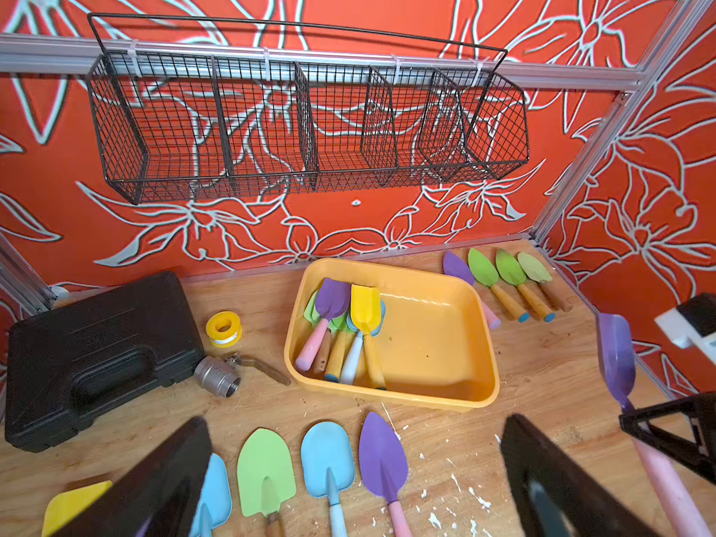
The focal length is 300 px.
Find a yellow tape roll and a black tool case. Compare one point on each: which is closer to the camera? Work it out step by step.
Yellow tape roll: at (225, 323), depth: about 55.7 cm
Black tool case: at (96, 351), depth: about 44.6 cm
Depths: 44.6 < 55.7
Closer to the camera: black tool case
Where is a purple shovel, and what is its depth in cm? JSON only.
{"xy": [335, 293], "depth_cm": 61.8}
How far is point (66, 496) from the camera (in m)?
0.37
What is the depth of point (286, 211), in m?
0.62
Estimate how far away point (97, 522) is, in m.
0.06
